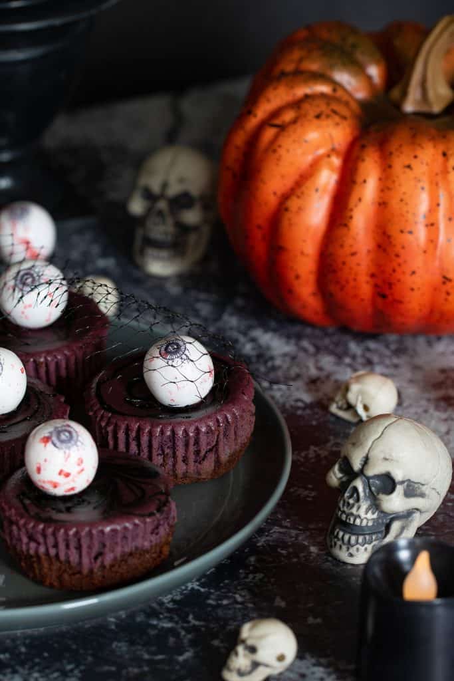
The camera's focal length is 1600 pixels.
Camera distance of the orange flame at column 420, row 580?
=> approx. 53.8 cm
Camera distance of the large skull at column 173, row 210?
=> approx. 83.6 cm
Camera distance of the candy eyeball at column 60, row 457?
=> approx. 56.8 cm
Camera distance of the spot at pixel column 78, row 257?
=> approx. 87.2 cm
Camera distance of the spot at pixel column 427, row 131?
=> approx. 72.1 cm
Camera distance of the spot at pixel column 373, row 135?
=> approx. 72.9 cm
